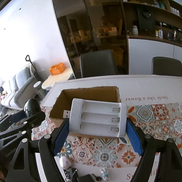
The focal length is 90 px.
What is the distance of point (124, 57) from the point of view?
1107 mm

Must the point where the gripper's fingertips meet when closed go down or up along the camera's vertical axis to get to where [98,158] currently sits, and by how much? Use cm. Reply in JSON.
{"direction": "down", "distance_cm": 20.6}

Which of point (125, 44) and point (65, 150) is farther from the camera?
point (125, 44)

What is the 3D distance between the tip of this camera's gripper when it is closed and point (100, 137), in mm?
228

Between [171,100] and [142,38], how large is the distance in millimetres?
762

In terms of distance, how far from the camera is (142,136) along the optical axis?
0.216 feet

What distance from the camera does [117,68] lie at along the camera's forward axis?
4.016 feet

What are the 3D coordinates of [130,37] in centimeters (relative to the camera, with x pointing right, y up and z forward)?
(42.6, 61.0, 74.7)

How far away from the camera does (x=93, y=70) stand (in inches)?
36.94

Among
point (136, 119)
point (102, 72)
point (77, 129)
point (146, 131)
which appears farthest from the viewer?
point (102, 72)

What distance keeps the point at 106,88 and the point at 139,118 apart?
0.21 meters

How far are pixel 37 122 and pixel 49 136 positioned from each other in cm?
8.1

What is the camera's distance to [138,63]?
0.92m

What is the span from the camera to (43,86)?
136.0cm

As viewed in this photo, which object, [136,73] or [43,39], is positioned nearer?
[136,73]

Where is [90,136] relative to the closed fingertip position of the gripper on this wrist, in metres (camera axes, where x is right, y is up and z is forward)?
(-0.014, -0.130, 0.177)

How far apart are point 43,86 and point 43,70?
27.92 inches

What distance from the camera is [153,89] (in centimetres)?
43.8

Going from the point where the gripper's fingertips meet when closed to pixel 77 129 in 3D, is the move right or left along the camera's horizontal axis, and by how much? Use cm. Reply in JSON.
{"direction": "left", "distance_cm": 2.9}

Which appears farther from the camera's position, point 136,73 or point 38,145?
point 136,73

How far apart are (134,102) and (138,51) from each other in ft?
2.45

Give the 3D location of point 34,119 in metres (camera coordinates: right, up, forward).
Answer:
(-0.102, -0.048, 0.124)

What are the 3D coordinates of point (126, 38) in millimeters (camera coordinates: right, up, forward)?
(415, 653, 852)

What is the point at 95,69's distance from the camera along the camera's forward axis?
0.93 m

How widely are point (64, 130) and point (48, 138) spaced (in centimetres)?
2.6

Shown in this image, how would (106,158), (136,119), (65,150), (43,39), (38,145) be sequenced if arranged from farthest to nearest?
1. (43,39)
2. (136,119)
3. (65,150)
4. (106,158)
5. (38,145)

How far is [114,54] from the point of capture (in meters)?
1.09
